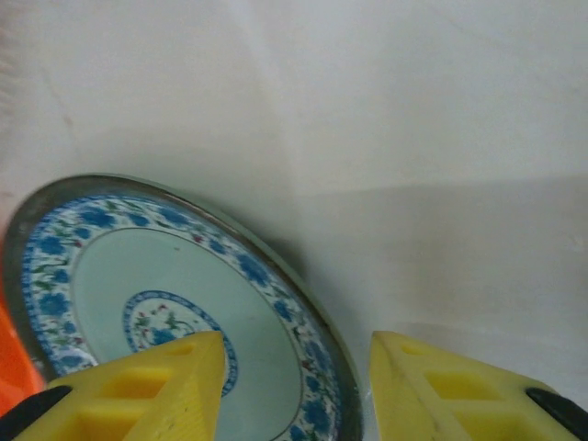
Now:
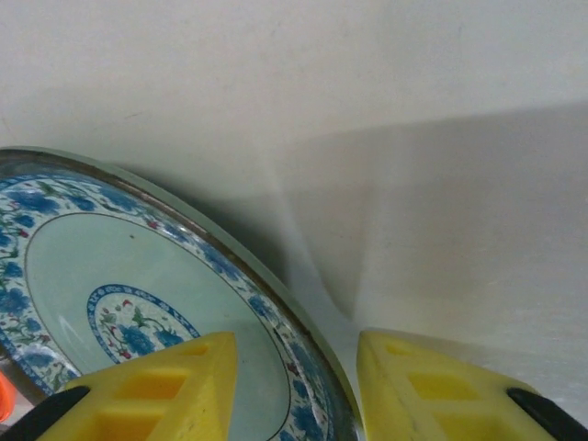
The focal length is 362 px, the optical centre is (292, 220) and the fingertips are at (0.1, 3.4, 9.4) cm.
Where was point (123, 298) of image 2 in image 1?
[160, 303]
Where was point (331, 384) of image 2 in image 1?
[342, 373]
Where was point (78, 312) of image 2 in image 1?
[114, 316]
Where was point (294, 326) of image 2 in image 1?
[314, 323]
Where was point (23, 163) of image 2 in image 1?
[99, 185]
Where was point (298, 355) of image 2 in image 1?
[313, 352]
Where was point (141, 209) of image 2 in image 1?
[189, 225]
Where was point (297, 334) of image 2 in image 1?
[314, 331]
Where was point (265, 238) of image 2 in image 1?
[300, 253]
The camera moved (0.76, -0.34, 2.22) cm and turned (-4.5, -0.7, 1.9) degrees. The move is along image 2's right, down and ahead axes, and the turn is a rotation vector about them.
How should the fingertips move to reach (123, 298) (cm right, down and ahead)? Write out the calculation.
Match in image 1: (160, 303)
Lens distortion: small
With the camera's turn undone = (160, 303) rotated by (4.5, 0.7, -1.9) degrees = (169, 277)
Shift in x = 169 − 123 = 46 px
Pixels from centre = 169 − 292 = -123 px
Depth = (focal length × move right − pixels from centre × move ahead) ÷ shift = (362 × 0.76 − (-123) × 2.22) ÷ 46 = (275.12 − (-273.06)) ÷ 46 = 548.18 ÷ 46 = 11.9 cm
Right of the camera = (x − centre x) × depth ÷ focal length = (123 − 292) × 11.9 ÷ 362 = -5.6 cm
Down from the camera = (y − centre y) × depth ÷ focal length = (298 − 220) × 11.9 ÷ 362 = 2.6 cm
From the fingertips = (right, down, depth) − fingertips = (-5.6, 2.6, 11.9) − (0.1, 3.4, 9.4) = (-5.7, -0.8, 2.5) cm
Between the fingers? no
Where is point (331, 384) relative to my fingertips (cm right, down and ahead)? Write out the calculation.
Match in image 1: (342, 373)
Lens distortion: small
With the camera's turn undone = (342, 373) rotated by (4.5, 0.7, -1.9) degrees = (349, 339)
Shift in y = 339 − 384 = -45 px
Pixels from centre = 339 − 220 = 119 px
Depth = (focal length × move down − pixels from centre × move ahead) ÷ shift = (362 × (-0.34) − 119 × 2.22) ÷ (-45) = (-123.08 − 264.18) ÷ (-45) = -387.26 ÷ (-45) = 8.6 cm
Right of the camera = (x − centre x) × depth ÷ focal length = (331 − 292) × 8.6 ÷ 362 = 0.9 cm
Down from the camera = (y − centre y) × depth ÷ focal length = (384 − 220) × 8.6 ÷ 362 = 3.9 cm
From the fingertips = (right, down, depth) − fingertips = (0.9, 3.9, 8.6) − (0.1, 3.4, 9.4) = (0.8, 0.5, -0.8) cm
Between the fingers? yes
